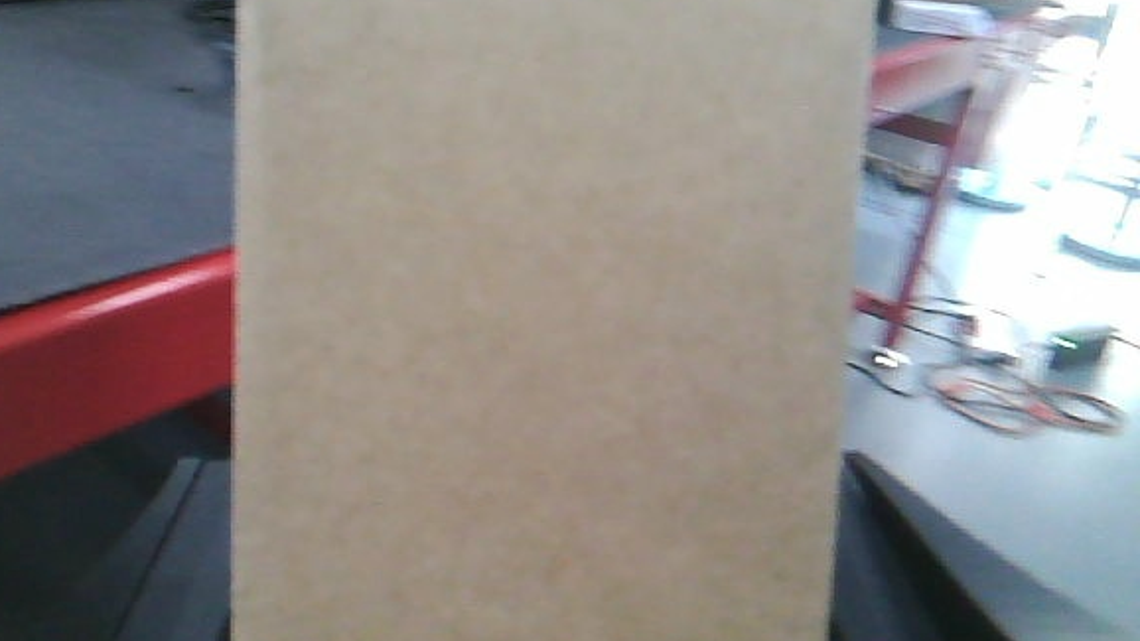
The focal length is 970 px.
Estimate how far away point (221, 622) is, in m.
0.079
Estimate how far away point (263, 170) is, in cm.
7.5
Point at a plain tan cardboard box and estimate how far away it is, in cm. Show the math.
Pixel: (555, 89)
Endpoints: (241, 282), (848, 288)
Size in pixels = √((848 - 241)² + (288 - 282)²) = 607 px
Actual size ≈ 4.8 cm
Distance = focal length · actual size / size in pixels = 970 · 4.8 / 607 = 7.7 cm
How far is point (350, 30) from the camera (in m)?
0.074
